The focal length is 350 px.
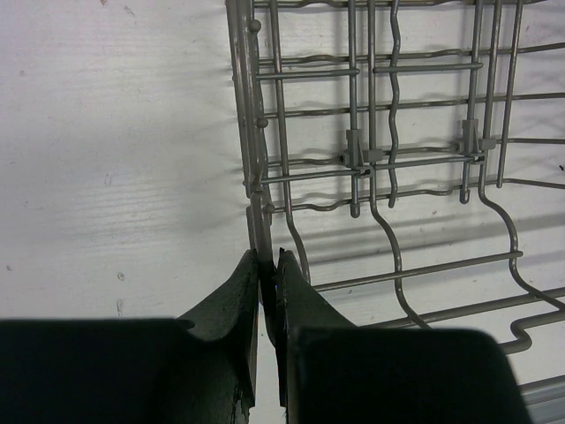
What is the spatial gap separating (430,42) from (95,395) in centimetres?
24.1

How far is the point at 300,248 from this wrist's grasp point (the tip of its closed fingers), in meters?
0.082

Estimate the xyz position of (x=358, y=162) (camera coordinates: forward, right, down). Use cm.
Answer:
(21.6, 4.5, -3.3)

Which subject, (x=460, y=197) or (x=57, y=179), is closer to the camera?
(x=57, y=179)

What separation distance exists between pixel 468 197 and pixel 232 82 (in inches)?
7.10

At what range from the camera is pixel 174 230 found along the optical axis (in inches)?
8.36

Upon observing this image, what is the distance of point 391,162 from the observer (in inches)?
8.84

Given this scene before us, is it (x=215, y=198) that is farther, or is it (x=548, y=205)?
(x=548, y=205)

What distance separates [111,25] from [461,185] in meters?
0.238

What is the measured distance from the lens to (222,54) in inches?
7.45

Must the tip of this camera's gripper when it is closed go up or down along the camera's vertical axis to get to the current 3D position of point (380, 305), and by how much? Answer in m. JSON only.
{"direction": "down", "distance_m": 0.044}

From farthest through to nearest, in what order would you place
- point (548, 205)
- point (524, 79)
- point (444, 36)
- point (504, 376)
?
point (548, 205) > point (524, 79) > point (444, 36) > point (504, 376)

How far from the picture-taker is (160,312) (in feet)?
0.741

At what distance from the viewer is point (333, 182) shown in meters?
0.223

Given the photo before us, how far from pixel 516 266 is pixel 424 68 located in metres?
0.181

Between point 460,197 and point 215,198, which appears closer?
point 215,198

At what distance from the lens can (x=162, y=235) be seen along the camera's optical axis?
8.33 inches

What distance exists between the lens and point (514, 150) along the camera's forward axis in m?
0.247

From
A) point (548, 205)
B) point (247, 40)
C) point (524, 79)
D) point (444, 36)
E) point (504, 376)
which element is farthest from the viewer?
point (548, 205)

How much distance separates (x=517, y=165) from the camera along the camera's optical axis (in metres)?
0.252

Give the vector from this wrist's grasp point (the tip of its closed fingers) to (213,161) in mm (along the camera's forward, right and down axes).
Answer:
(57, -36, -56)

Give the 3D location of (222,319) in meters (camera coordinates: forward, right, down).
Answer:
(0.078, -0.015, 0.024)

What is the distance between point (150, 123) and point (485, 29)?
21.4cm

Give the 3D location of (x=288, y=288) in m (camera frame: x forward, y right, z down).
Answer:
(0.100, 0.000, 0.021)

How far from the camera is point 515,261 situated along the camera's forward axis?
0.271m

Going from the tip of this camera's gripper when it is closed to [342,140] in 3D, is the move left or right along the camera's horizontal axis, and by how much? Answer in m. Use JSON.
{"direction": "right", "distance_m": 0.043}

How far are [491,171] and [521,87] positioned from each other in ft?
0.195
